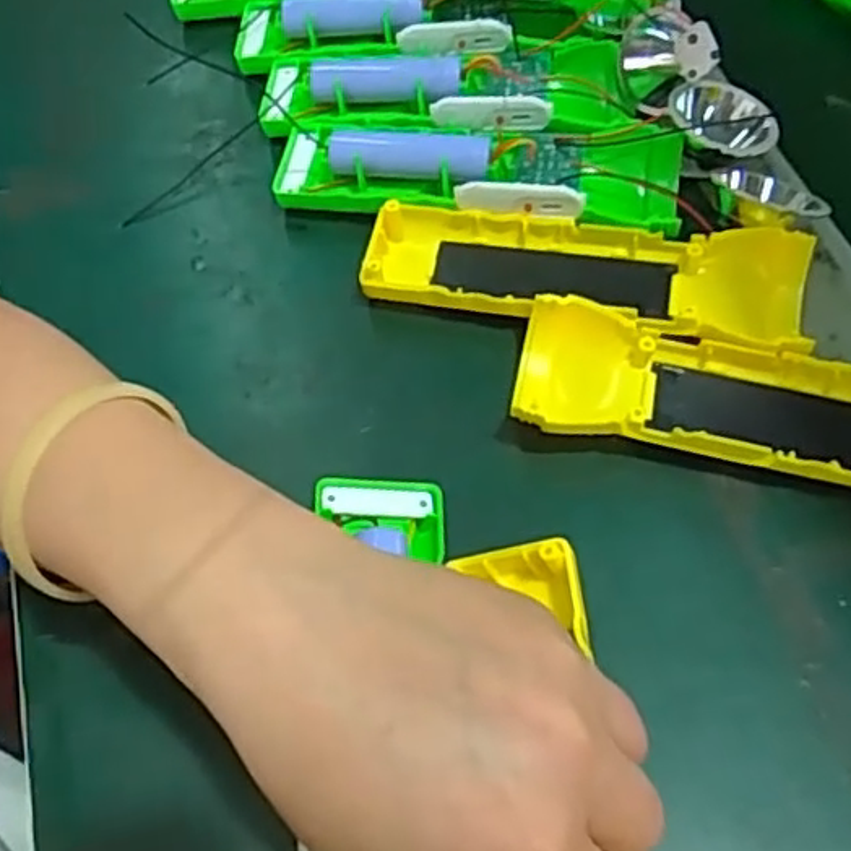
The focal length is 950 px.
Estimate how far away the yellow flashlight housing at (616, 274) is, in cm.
36.4
